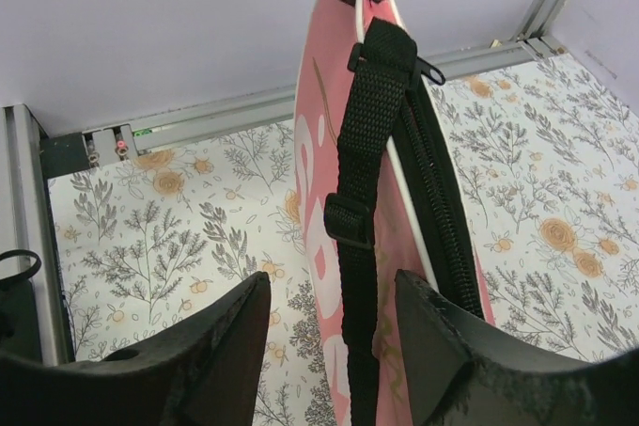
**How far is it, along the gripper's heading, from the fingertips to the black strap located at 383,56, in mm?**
59 millimeters

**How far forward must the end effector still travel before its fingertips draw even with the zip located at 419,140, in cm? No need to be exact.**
3 centimeters

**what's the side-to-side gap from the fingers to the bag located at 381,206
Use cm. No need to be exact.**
right by 2 centimeters

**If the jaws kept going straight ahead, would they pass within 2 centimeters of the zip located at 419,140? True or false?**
false

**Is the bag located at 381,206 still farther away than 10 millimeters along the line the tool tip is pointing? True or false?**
true

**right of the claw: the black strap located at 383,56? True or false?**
true

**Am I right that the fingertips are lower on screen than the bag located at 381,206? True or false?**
true

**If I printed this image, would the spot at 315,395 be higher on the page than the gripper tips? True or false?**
false

